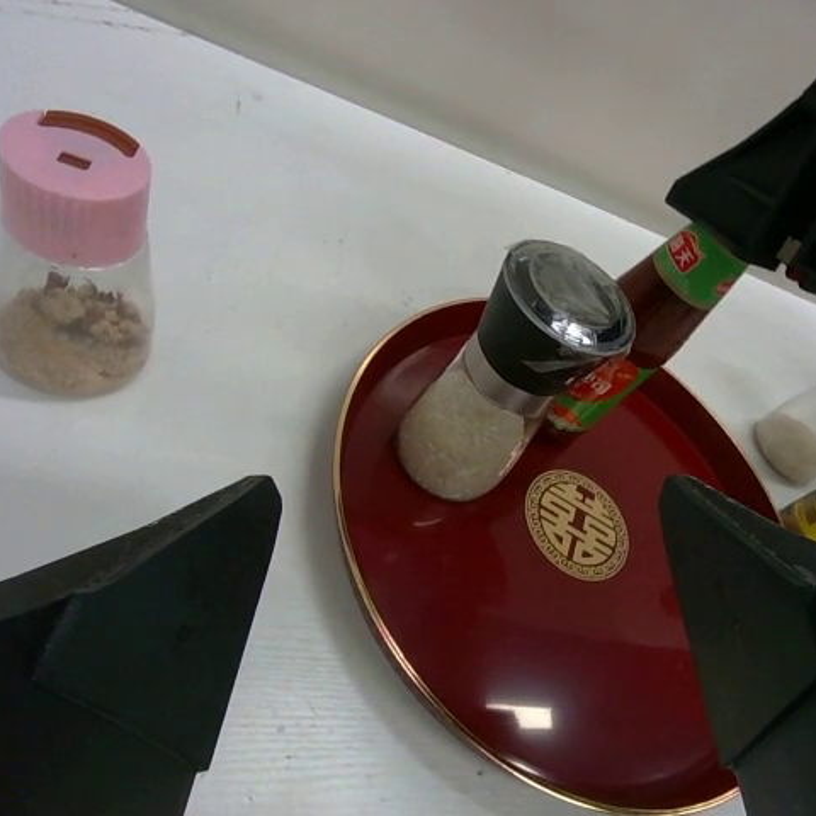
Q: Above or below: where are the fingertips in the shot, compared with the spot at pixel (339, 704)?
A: The fingertips appear above the spot at pixel (339, 704) in the shot.
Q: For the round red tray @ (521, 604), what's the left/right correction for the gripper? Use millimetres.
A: I'd say 22 millimetres to the right.
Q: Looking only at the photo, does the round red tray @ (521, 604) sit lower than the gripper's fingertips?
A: Yes.
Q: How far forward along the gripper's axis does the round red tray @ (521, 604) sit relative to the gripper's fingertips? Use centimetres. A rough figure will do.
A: About 6 centimetres.
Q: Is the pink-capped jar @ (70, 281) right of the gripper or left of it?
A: Left, I think.
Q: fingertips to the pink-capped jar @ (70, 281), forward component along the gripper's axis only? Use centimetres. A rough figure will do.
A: 11 centimetres more.
